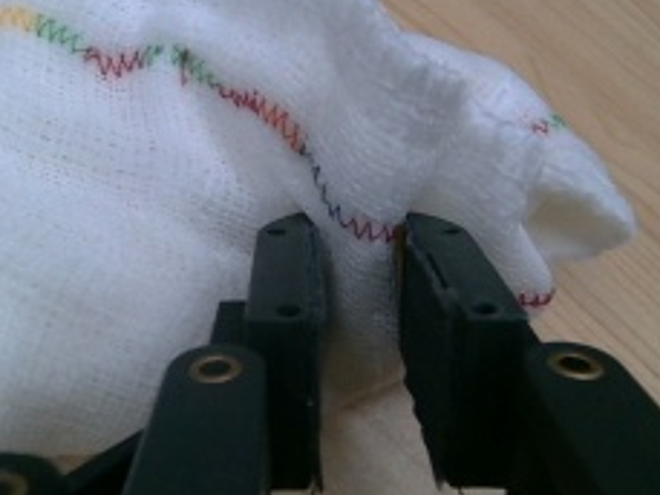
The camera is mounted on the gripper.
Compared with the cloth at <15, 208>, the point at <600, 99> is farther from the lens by 10.1 cm.
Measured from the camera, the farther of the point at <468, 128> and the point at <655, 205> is the point at <655, 205>.
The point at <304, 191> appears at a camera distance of 9.9 cm.
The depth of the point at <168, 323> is 9.0 cm.
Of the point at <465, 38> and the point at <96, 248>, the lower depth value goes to the point at <96, 248>.
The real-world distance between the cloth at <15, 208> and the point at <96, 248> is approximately 1.3 cm.
